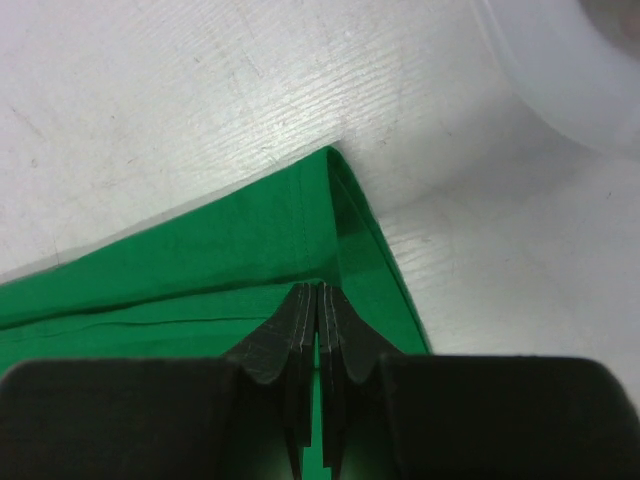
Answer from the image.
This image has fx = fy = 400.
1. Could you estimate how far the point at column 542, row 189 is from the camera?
around 168 mm
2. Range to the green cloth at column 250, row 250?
around 208 mm
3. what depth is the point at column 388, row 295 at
around 197 mm
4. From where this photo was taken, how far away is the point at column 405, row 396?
around 32 mm
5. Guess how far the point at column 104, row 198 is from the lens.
around 229 mm
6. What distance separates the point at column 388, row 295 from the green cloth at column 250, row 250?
around 75 mm
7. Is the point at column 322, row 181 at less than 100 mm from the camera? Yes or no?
no
